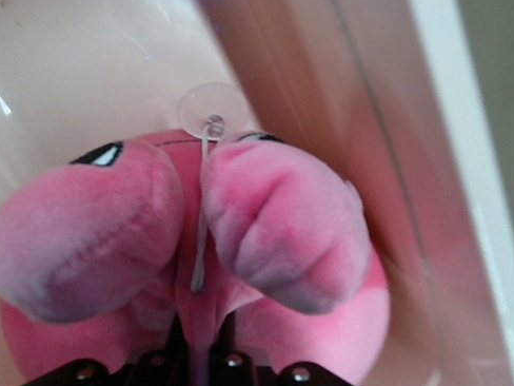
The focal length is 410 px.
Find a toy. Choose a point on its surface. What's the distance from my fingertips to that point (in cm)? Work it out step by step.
Where the fingertips would meet: at (208, 331), depth ≈ 16.4 cm
Toy: at (93, 250), depth ≈ 12.9 cm
Ahead = object depth - fingertip depth = 12.9 - 16.4 = -3.5 cm
Right of the fingertips ≈ -3.4 cm
Down from the fingertips ≈ -3.8 cm
Total distance = sqrt(ahead^2 + right^2 + down^2) = sqrt((-3.5)^2 + (-3.4)^2 + (-3.8)^2) = 6.2 cm
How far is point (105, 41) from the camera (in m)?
0.226
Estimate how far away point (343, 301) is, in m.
0.146
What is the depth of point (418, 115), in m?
0.248
